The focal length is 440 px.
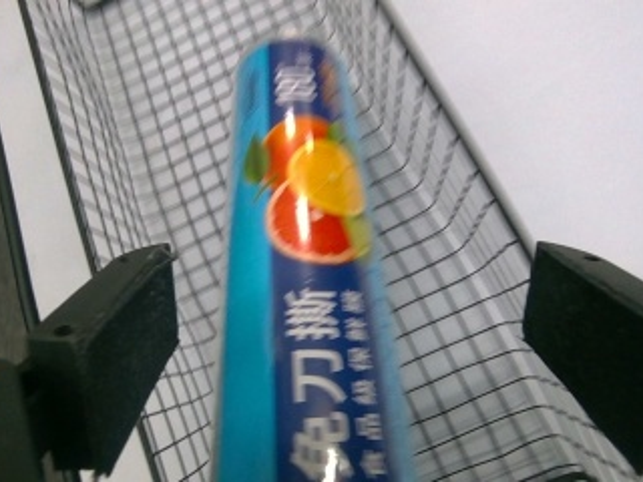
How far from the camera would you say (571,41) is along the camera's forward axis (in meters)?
0.234

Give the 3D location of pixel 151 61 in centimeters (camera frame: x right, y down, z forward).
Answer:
(-11.1, -11.7, 28.0)

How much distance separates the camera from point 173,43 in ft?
0.916

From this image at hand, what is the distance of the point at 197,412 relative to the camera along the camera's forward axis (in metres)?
0.223

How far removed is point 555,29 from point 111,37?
0.897ft

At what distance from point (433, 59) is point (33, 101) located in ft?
0.872

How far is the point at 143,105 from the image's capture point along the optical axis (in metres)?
0.273

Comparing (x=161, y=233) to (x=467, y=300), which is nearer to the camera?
(x=467, y=300)

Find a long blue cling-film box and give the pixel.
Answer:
(314,292)

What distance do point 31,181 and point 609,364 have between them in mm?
319

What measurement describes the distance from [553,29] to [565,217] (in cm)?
10.5

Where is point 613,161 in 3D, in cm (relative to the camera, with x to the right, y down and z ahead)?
(14.2, -3.9, 21.7)

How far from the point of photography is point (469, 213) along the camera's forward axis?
0.728ft

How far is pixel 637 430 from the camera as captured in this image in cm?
7.3

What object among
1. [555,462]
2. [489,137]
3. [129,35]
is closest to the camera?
[555,462]

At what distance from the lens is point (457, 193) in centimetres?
22.4

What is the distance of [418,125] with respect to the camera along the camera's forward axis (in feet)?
0.747
